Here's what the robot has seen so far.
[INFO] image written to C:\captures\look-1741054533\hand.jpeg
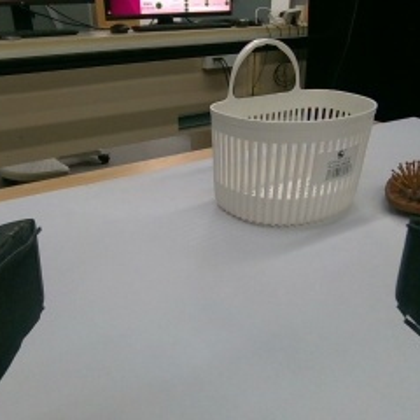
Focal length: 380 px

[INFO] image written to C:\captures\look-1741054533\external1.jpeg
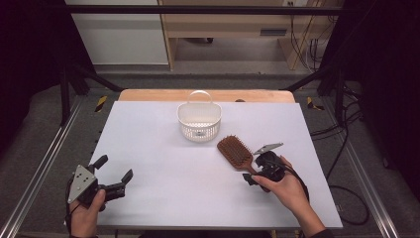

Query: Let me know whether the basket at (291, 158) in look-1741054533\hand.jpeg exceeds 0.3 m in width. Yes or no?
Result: No.
